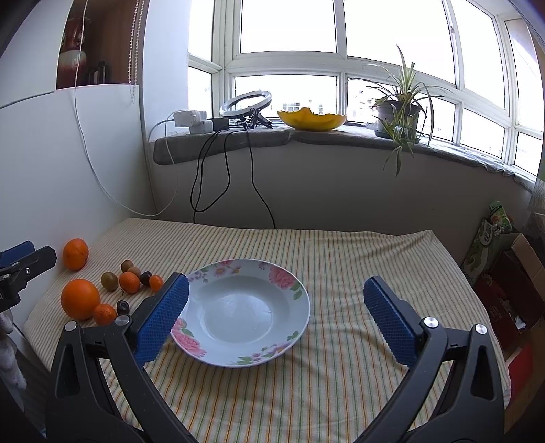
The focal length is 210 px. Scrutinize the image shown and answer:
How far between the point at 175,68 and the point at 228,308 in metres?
0.839

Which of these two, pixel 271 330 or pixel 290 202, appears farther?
pixel 290 202

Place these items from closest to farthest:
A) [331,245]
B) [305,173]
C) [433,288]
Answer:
1. [433,288]
2. [331,245]
3. [305,173]

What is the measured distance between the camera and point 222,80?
1.053 metres

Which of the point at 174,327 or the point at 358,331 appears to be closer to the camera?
the point at 174,327

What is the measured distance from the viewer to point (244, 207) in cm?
59.3

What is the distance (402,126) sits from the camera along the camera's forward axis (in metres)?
0.353

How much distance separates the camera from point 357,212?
553mm

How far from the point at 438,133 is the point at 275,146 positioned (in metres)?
1.344

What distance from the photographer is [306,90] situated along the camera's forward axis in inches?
42.44

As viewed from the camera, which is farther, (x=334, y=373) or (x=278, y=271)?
(x=278, y=271)

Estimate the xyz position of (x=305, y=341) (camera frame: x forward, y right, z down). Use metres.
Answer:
(0.222, 0.039, 0.144)

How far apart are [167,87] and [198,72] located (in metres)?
0.424

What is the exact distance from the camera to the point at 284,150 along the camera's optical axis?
19.92 inches

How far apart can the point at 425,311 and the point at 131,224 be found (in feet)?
2.172

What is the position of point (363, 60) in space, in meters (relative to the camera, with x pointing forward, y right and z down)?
(0.896, 0.536, -0.948)

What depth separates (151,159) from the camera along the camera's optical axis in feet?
1.892

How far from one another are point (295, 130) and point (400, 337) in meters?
0.509

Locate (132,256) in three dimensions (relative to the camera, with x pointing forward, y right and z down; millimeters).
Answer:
(365, -289, 74)

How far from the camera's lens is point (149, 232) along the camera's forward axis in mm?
446

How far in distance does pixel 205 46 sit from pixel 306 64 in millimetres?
599

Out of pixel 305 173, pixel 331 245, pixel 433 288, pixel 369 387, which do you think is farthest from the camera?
pixel 305 173

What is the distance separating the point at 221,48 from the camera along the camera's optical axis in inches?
37.20
